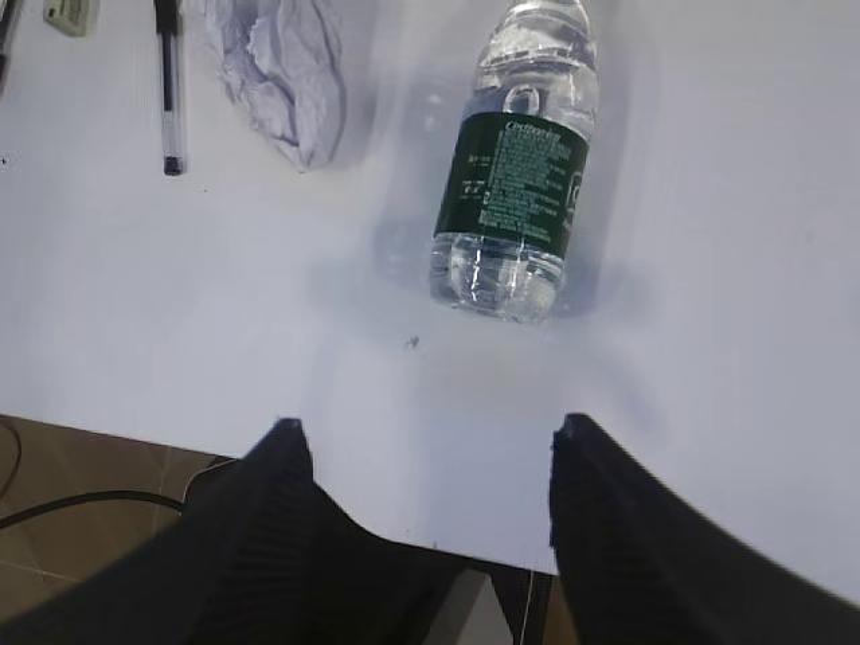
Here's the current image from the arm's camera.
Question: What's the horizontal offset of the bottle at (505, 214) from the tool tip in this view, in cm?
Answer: I'd say 3.6 cm to the right.

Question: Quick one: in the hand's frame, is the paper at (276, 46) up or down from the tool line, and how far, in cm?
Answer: You'd move 5.1 cm up.

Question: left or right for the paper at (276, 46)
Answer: left

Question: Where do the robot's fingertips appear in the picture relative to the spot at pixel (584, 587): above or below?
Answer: The robot's fingertips appear above the spot at pixel (584, 587) in the picture.

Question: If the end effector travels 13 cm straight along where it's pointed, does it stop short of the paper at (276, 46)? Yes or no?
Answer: yes

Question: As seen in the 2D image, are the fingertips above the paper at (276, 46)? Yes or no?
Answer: No.

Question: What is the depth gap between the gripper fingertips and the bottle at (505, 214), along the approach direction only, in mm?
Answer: 163 mm more.

